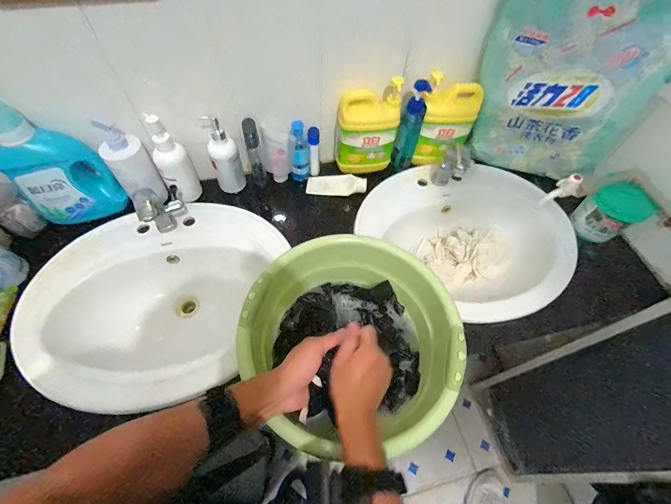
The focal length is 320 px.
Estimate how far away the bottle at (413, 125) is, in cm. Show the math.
Opposite edges: (423, 78), (397, 172)
Physical size ≈ 24.0 cm
Size in pixels = √((423 − 397)² + (172 − 78)²) = 98 px
Distance from the camera = focal length × physical size ÷ size in pixels = 320 × 24.0 ÷ 98 = 78.4 cm
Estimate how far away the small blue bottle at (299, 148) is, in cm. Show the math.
Opposite edges: (299, 120), (300, 182)
Physical size ≈ 15.4 cm
Size in pixels = √((300 − 299)² + (182 − 120)²) = 62 px
Distance from the camera = focal length × physical size ÷ size in pixels = 320 × 15.4 ÷ 62 = 79.5 cm
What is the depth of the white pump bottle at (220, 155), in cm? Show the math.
Opposite edges: (213, 117), (236, 194)
Physical size ≈ 19.1 cm
Size in pixels = √((236 − 213)² + (194 − 117)²) = 80 px
Distance from the camera = focal length × physical size ÷ size in pixels = 320 × 19.1 ÷ 80 = 76.4 cm
